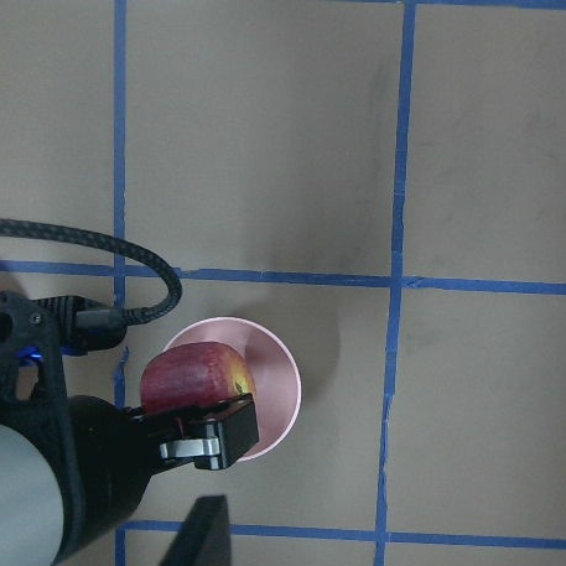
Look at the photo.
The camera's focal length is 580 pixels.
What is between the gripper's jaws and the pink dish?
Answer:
A red apple
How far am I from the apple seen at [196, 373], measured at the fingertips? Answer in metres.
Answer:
0.228
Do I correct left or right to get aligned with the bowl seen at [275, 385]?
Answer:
left
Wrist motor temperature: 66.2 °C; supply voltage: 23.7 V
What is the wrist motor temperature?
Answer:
The wrist motor temperature is 66.2 °C.
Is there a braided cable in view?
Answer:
Yes, a black one.
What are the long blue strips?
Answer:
Strips of tape
